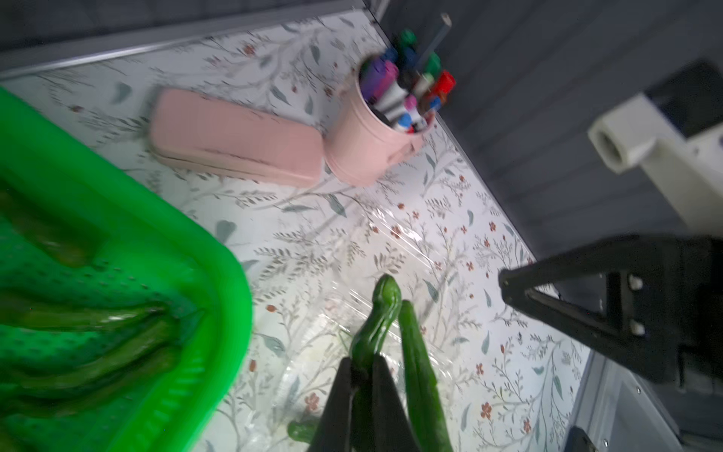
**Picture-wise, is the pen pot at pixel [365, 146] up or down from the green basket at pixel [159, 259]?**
up

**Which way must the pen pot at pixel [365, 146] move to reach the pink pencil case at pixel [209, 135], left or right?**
left

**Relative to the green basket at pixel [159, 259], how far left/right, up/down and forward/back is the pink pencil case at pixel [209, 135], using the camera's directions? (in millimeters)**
20 right, then 110 up, then 38 forward

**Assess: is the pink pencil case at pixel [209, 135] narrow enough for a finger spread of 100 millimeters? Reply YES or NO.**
YES.

